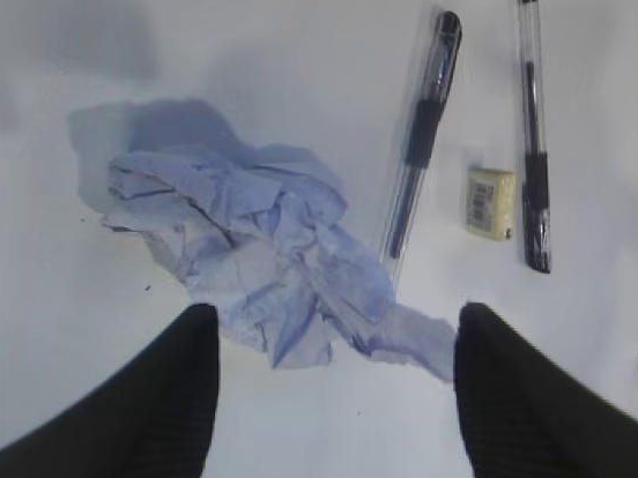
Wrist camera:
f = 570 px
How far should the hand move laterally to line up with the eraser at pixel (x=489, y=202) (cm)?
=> 7.2 right
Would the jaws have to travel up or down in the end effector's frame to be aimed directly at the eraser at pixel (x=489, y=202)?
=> down
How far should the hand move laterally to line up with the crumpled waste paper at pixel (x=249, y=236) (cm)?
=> 2.9 left
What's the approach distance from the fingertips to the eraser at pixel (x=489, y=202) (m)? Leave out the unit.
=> 0.147
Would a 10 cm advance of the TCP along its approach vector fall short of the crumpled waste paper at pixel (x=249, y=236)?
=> no
